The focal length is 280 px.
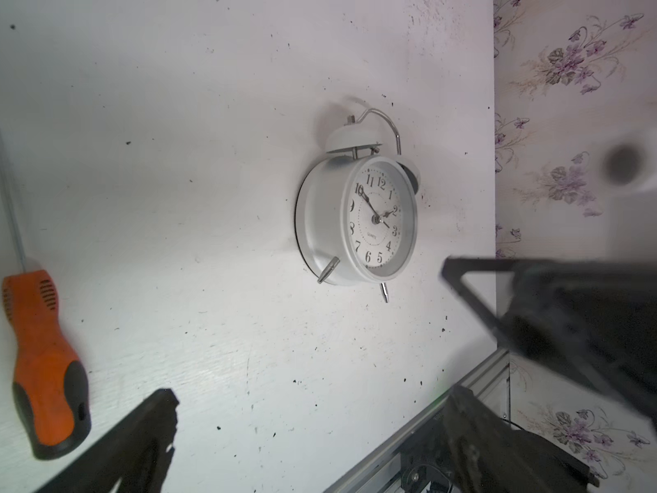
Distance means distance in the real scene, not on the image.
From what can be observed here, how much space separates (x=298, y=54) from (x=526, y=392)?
0.754 meters

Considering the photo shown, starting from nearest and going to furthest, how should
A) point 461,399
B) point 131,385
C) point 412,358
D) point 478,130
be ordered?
point 461,399, point 131,385, point 412,358, point 478,130

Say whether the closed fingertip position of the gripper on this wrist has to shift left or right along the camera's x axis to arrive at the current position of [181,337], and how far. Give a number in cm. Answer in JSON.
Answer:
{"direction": "left", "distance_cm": 9.2}

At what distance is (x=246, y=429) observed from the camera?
0.698 ft

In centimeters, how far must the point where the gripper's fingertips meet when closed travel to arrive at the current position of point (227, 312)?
12.6

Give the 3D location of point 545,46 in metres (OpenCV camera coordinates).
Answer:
(0.432, -0.374, 0.577)

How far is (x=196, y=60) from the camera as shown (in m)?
0.182

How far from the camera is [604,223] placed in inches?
21.06

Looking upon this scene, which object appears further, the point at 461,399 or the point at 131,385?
the point at 131,385

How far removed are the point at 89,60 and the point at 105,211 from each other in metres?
0.079

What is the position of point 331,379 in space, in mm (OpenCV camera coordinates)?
(2, 122, 274)

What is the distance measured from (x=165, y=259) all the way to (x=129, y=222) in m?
0.028

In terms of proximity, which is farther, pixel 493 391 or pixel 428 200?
pixel 493 391

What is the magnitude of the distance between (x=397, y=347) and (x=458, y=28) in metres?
0.478

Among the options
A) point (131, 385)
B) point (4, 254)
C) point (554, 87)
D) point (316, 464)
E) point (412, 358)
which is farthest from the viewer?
point (554, 87)

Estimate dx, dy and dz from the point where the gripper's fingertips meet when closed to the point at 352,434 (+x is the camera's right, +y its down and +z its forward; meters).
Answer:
(0.030, 0.137, 0.202)

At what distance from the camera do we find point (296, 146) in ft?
0.788

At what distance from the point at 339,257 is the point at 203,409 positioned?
5.62 inches

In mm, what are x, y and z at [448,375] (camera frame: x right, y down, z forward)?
(186, 189, 449)

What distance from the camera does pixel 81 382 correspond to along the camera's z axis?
0.433 ft

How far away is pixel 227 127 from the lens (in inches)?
7.79

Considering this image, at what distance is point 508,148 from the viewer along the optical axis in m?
0.631

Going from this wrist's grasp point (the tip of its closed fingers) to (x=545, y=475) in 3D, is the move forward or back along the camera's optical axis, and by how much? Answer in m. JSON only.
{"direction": "back", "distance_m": 0.032}

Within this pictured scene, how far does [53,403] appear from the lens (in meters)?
0.119

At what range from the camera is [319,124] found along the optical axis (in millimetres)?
258

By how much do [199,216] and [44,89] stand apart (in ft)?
0.317

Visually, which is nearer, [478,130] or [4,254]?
[4,254]
